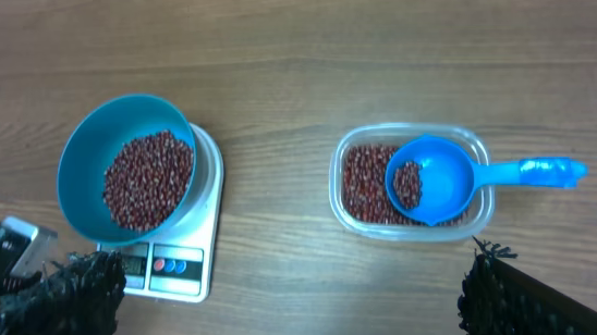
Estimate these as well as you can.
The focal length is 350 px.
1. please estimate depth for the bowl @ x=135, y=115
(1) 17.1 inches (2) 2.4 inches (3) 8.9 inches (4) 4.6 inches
1
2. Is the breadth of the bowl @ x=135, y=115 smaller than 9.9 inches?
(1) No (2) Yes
2
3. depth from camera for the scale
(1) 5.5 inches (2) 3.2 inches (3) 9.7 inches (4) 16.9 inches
4
